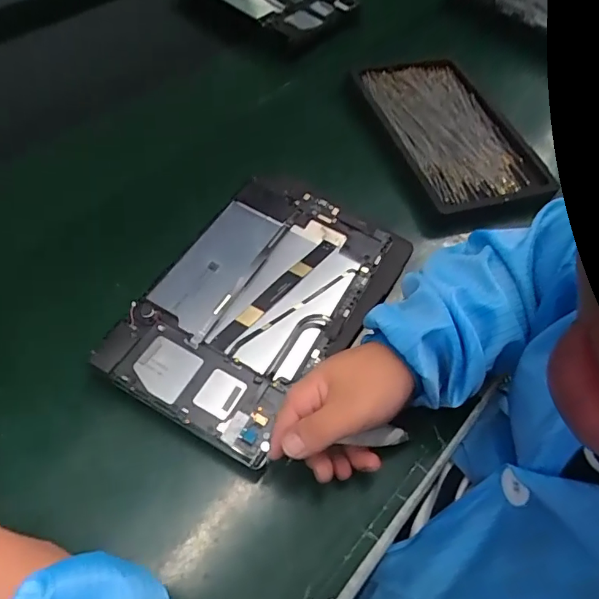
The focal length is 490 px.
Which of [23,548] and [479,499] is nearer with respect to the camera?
[23,548]

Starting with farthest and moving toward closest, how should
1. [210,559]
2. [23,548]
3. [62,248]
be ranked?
[62,248] → [210,559] → [23,548]

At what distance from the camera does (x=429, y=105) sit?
57.5cm

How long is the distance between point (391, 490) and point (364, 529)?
35mm

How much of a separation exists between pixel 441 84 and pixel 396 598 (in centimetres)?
55.5

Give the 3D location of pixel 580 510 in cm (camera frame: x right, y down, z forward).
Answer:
(12.3, 9.2, 21.4)

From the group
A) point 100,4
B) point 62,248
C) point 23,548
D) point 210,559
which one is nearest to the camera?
point 23,548

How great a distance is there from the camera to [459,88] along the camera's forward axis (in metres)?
0.597

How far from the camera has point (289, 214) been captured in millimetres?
453

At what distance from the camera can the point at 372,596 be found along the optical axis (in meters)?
0.335

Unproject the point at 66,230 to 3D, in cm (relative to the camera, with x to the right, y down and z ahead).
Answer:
(-28.2, -8.4, 59.2)

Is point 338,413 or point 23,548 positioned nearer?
point 23,548

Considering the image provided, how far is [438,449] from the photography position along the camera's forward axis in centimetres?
37.6

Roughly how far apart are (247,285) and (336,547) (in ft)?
0.672

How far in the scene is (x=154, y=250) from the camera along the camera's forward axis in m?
0.679

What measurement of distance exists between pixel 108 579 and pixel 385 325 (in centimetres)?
21.0

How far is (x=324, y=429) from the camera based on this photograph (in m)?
0.313

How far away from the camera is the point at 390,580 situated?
0.327 metres

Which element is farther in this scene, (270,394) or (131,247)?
(131,247)

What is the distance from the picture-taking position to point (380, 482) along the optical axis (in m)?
0.360

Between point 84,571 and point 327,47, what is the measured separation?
67.2cm

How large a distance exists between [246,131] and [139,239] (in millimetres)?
200

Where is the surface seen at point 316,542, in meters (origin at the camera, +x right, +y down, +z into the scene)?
(0.011, 0.165, 0.333)
